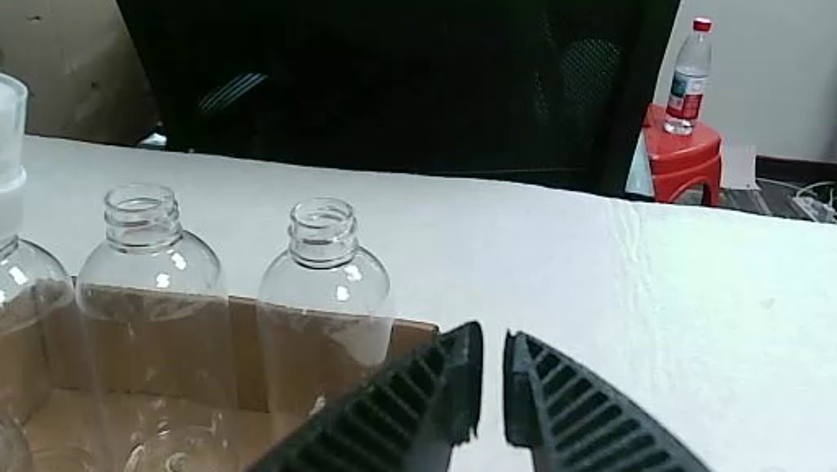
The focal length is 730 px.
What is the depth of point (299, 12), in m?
0.542
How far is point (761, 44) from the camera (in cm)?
204.1
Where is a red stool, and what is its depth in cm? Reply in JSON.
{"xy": [684, 160], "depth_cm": 140.3}
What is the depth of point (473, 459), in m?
0.277
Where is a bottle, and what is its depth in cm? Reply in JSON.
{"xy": [695, 54], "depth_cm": 135.3}
